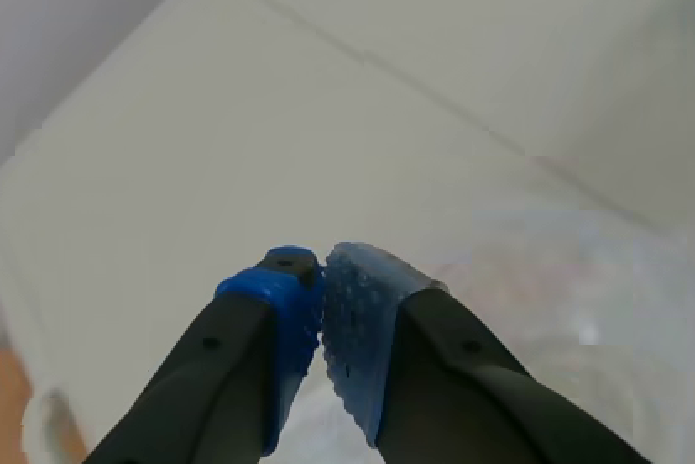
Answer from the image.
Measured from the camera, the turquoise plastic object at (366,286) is 4.4 in away.
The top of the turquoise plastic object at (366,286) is 6.8 in above the work surface.
